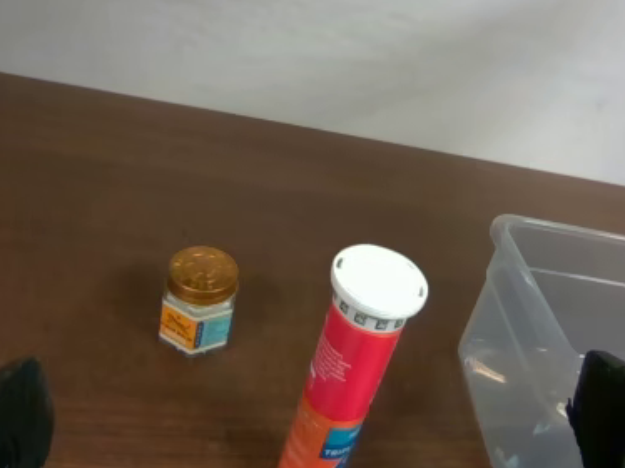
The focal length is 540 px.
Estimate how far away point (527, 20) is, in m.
0.592
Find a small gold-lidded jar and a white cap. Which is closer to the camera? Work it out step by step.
Small gold-lidded jar: pixel (203, 268), depth ≈ 30.0 cm
White cap: pixel (376, 279), depth ≈ 18.2 cm
Comparison: 18.2 < 30.0
Closer: white cap
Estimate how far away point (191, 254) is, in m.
0.308
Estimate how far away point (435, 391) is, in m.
0.335
